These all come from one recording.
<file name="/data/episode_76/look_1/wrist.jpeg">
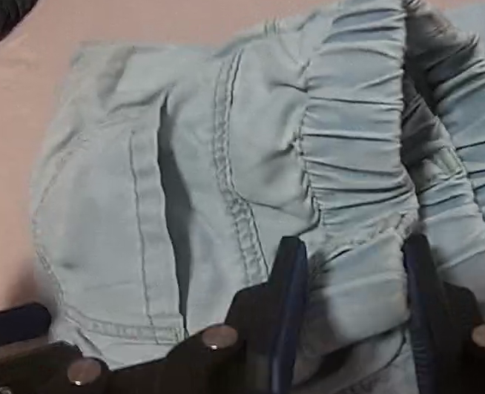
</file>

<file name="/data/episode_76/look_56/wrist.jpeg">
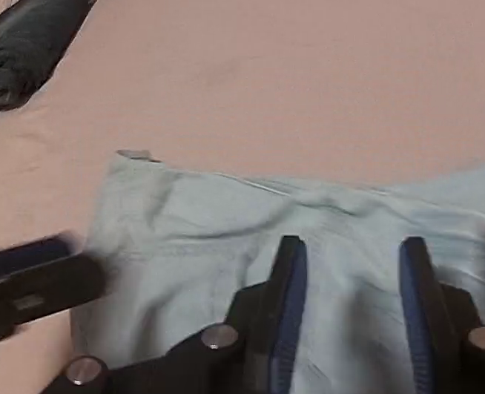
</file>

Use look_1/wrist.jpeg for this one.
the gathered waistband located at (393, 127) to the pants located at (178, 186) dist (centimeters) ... 8.7
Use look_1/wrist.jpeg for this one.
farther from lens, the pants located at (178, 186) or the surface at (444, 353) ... pants located at (178, 186)
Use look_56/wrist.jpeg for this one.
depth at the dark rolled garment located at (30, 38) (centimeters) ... 56.7
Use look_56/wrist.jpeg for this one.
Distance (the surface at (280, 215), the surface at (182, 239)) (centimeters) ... 6.5
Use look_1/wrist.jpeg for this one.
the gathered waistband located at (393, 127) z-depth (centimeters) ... 11.2
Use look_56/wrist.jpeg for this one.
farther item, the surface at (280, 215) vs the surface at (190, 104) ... surface at (190, 104)
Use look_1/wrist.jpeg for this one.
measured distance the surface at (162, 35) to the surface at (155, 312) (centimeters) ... 22.1
